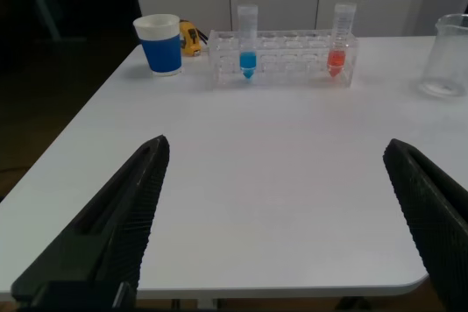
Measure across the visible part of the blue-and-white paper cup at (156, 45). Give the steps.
Physical span ≈ 6.4 cm
Opposite edges: (142, 46), (180, 44)
Span in pixels = √((180 − 142)² + (46 − 44)²) = 38 px
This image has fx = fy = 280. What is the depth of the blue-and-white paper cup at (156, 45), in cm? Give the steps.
Depth = focal length × physical span ÷ span in pixels = 280 × 6.4 ÷ 38 = 47.2 cm
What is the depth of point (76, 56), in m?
2.605
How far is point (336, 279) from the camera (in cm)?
22.7
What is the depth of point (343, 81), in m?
0.481
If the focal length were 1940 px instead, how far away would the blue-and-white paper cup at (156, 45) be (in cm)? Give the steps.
Depth = focal length × physical span ÷ span in pixels = 1940 × 6.4 ÷ 38 = 326.7 cm
